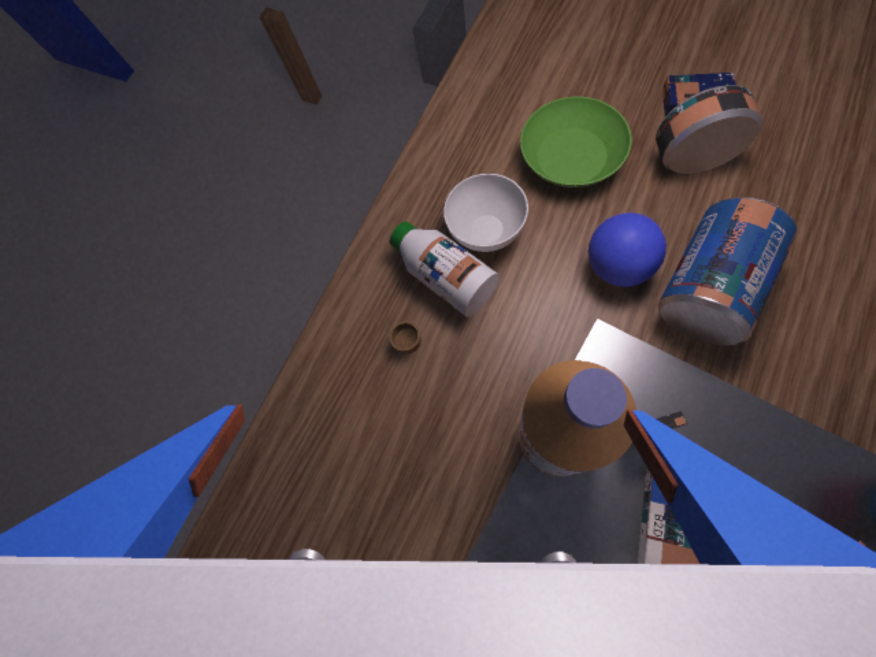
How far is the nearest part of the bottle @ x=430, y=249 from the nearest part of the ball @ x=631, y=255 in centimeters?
8.5 cm
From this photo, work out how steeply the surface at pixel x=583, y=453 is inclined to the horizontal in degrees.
60°
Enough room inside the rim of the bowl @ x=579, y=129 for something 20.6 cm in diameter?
No
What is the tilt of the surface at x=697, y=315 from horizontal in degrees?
90°
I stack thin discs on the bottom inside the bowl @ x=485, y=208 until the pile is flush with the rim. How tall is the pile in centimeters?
3.8 cm
